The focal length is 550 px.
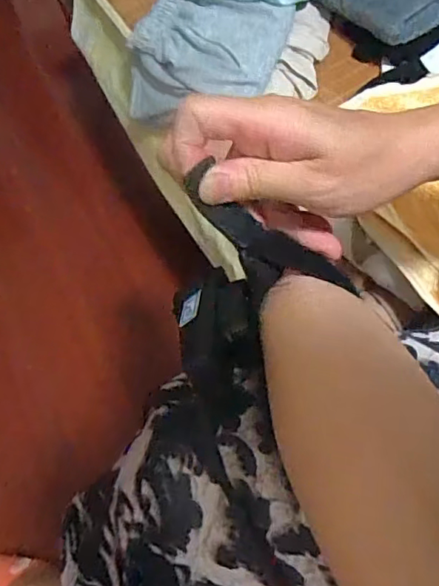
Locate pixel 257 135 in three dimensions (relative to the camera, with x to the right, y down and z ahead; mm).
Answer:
(19, -77, 253)

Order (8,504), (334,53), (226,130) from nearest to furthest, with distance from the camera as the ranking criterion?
(226,130)
(334,53)
(8,504)

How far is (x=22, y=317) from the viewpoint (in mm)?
1099

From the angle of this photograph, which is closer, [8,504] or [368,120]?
[368,120]

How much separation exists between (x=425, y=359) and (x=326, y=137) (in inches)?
6.04

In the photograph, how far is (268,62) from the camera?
2.164 ft

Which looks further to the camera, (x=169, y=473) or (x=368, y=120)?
(x=169, y=473)

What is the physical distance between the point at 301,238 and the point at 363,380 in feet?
0.271

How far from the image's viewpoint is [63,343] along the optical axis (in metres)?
1.094

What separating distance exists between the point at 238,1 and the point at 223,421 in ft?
1.984

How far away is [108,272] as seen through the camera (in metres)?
1.169

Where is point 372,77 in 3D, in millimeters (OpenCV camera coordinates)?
(199, -280, 659)

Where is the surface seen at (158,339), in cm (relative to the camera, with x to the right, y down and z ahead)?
(-11.7, 8.1, 113.4)

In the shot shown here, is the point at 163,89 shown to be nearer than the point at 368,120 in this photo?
No

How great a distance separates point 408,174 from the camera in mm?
263

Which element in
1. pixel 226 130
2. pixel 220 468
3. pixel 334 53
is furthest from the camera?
pixel 334 53

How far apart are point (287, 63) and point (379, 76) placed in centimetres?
11.9

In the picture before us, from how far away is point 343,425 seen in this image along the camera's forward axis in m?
0.235

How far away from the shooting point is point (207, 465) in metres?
0.290

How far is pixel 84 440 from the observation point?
1.083 meters

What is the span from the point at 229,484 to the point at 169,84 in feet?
1.808

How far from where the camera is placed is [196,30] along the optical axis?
681 mm

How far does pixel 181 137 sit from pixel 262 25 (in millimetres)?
512
